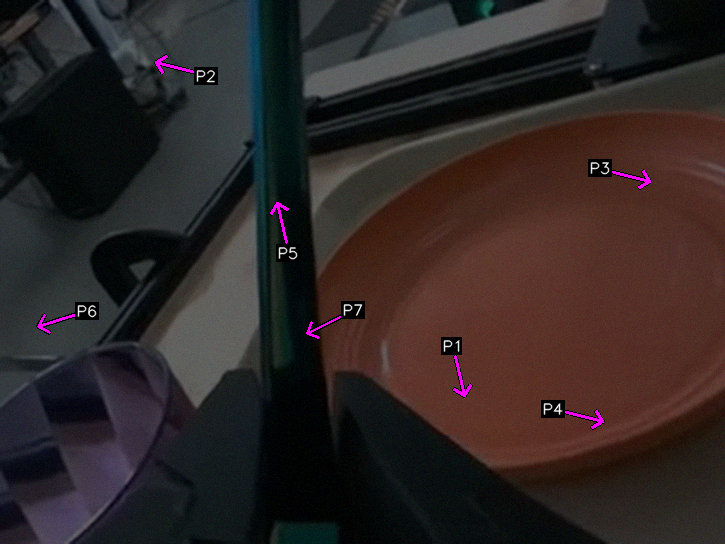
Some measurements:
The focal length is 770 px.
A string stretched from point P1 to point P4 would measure 7.0 cm.
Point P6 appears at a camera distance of 272.7 cm.
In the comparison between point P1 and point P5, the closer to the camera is point P5.
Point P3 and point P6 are 268.9 cm apart.
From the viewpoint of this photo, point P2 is 421.6 cm away.
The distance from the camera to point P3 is 41.4 cm.
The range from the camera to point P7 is 9.5 cm.
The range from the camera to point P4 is 33.6 cm.
